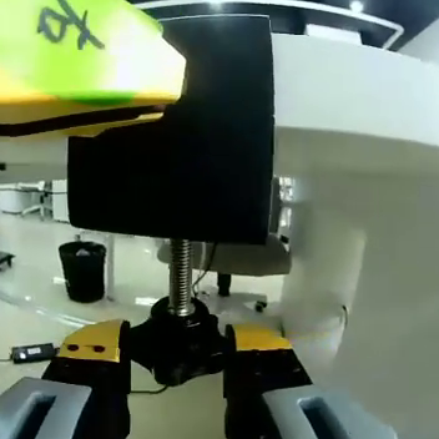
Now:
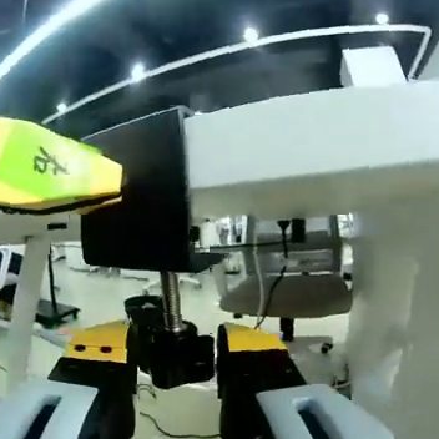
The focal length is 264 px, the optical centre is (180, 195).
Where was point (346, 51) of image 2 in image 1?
[310, 26]
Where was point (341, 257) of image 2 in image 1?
[279, 219]
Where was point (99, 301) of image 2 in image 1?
[33, 246]
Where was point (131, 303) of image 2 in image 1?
[65, 250]
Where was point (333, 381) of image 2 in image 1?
hidden
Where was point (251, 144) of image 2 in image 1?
[350, 87]
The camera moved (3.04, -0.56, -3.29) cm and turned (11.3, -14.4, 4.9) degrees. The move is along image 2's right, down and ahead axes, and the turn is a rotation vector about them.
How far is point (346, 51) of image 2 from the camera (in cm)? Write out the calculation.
Match in image 1: (310, 26)
Lens distortion: too large to triangulate
Estimated depth ≈ 237.5 cm
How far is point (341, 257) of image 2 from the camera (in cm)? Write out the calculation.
Match in image 1: (279, 219)
Lens distortion: too large to triangulate
Estimated depth ≈ 104.3 cm
